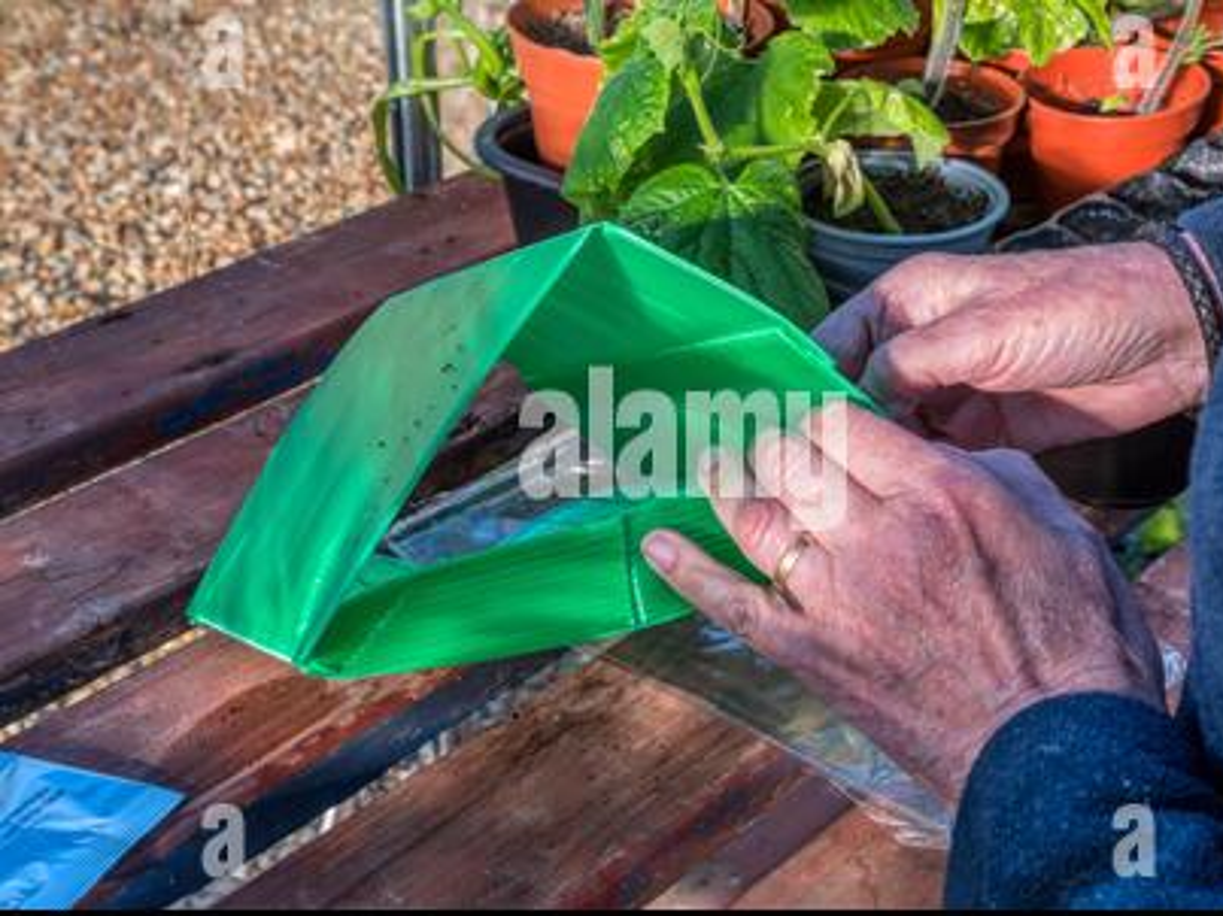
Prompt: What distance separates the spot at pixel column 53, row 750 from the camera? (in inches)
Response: 36.2 in

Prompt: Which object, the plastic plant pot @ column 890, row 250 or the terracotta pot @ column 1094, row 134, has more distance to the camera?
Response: the terracotta pot

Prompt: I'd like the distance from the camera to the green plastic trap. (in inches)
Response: 34.9 in

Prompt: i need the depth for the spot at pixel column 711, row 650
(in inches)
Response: 38.9 in

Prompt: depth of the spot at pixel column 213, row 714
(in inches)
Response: 37.0 in

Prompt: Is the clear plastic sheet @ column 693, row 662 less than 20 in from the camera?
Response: no

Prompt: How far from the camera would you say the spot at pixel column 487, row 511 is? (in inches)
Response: 41.5 in

